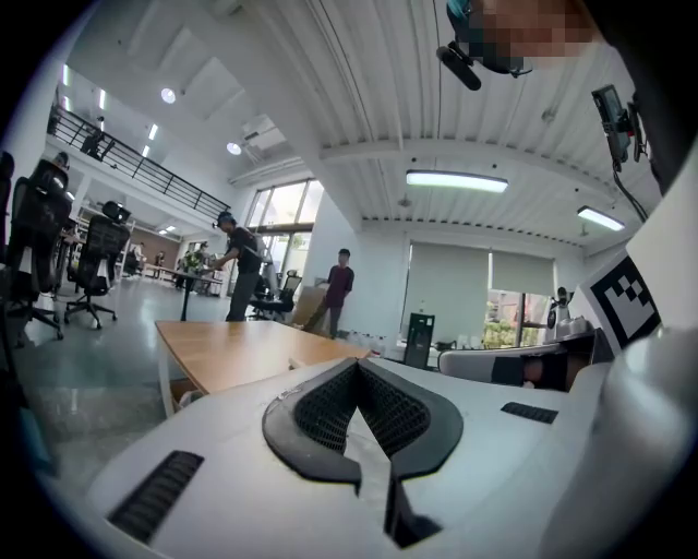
The spot at pixel [422, 215] is how far from the camera?
A) 4.52 m
B) 2.95 m
Answer:
B) 2.95 m
Report the depth difference of the spot at pixel [204, 288] with respect to the spot at pixel [358, 162].
A) 1.35 m
B) 2.39 m
Answer:
B) 2.39 m
How far would I have to move to get from the spot at pixel [422, 215] to the spot at pixel [309, 132] in a straight line?
A) 1.61 m
B) 2.40 m
Answer:
B) 2.40 m
Identify whichever of the spot at pixel [279, 219] and the spot at pixel [384, 158] lies farther from the camera.
A) the spot at pixel [384, 158]
B) the spot at pixel [279, 219]
Answer:
B) the spot at pixel [279, 219]
